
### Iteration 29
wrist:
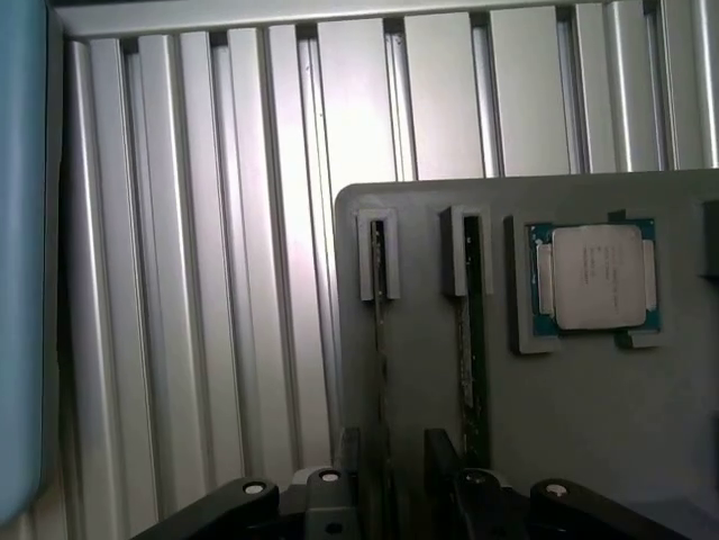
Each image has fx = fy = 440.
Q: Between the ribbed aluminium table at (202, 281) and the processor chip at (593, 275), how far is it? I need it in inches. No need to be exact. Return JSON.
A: {"estimate_in": 7}
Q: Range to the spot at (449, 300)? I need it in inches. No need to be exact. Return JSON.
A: {"estimate_in": 8}

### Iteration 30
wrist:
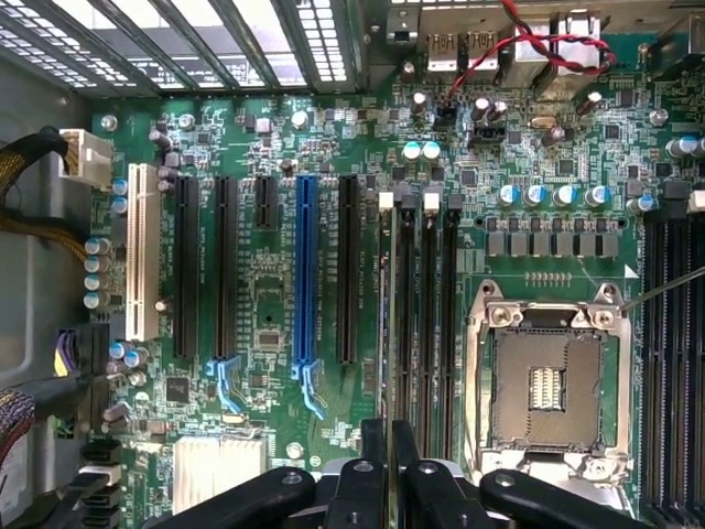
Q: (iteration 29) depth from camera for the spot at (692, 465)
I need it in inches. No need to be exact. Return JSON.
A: {"estimate_in": 8}
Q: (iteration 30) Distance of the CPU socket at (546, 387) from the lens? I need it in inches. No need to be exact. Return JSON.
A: {"estimate_in": 8}
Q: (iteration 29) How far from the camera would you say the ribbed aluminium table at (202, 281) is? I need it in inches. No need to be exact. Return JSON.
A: {"estimate_in": 8}
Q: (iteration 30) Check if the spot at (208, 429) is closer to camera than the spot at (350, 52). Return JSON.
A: {"estimate": false}
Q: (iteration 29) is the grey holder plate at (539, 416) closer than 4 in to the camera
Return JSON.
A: {"estimate": false}
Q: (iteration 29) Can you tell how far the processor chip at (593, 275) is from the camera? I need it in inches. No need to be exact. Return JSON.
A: {"estimate_in": 7}
